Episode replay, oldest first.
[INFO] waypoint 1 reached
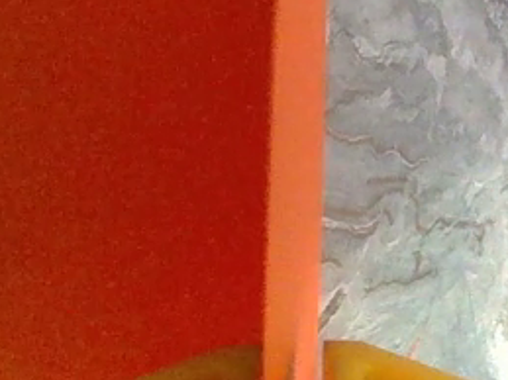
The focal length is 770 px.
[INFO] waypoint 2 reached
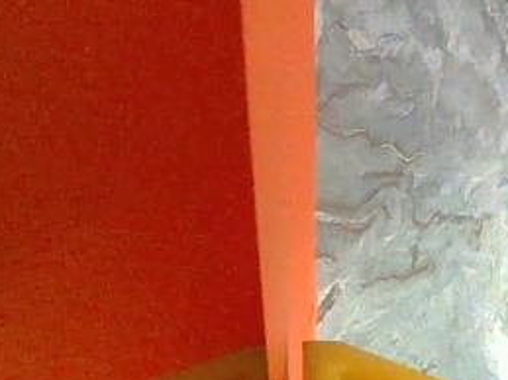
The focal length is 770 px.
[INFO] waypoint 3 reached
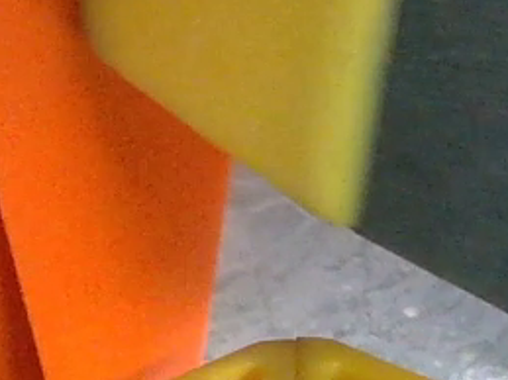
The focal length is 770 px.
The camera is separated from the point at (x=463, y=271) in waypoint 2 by 0.264 m.
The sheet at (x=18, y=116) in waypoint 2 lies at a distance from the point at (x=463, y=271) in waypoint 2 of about 0.209 m.
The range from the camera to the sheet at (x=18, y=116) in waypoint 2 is 0.081 m.
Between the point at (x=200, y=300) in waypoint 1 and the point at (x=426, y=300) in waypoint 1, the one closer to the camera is the point at (x=200, y=300) in waypoint 1.
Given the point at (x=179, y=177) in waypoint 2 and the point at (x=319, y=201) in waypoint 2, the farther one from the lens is the point at (x=319, y=201) in waypoint 2.
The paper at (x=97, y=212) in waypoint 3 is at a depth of 0.100 m.
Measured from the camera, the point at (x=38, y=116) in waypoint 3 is 0.090 m away.
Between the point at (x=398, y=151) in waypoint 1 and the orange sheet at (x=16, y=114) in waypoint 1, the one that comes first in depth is the orange sheet at (x=16, y=114) in waypoint 1.
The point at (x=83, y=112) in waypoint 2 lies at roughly 0.081 m from the camera.
